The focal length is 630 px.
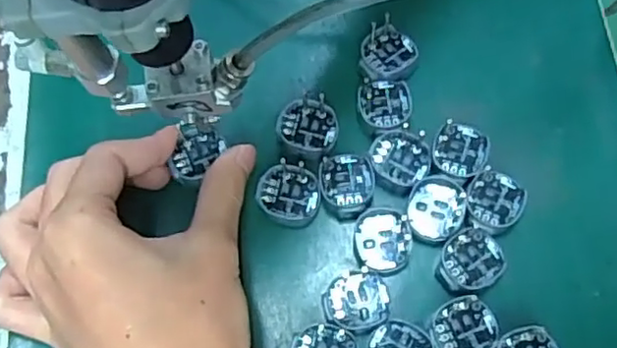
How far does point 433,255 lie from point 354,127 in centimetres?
7.0

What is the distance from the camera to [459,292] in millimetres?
269

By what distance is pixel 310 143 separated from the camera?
295mm

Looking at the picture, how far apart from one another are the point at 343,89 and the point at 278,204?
65mm

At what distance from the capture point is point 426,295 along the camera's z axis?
0.884 ft

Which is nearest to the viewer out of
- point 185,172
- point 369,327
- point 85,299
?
point 85,299

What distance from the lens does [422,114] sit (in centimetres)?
30.5

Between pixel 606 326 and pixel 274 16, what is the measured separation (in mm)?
221

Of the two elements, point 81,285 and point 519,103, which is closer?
point 81,285

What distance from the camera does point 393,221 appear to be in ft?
0.921

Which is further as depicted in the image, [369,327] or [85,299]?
[369,327]

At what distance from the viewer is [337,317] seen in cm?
26.8

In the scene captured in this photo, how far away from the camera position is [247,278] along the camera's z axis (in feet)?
0.902

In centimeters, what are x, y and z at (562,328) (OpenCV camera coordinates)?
(10.9, 6.7, 27.0)

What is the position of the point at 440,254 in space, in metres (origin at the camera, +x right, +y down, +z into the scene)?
(0.058, 0.035, 0.275)

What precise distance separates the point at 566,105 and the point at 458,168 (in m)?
0.066

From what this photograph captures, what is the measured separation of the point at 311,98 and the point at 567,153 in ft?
0.401

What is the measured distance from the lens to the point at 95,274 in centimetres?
22.2

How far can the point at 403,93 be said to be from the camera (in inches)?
11.85

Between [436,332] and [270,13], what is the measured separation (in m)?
0.185

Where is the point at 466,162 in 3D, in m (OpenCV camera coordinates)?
(0.072, -0.005, 0.285)

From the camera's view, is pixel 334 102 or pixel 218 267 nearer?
pixel 218 267

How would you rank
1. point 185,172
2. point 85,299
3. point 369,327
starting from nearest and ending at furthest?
point 85,299 → point 369,327 → point 185,172
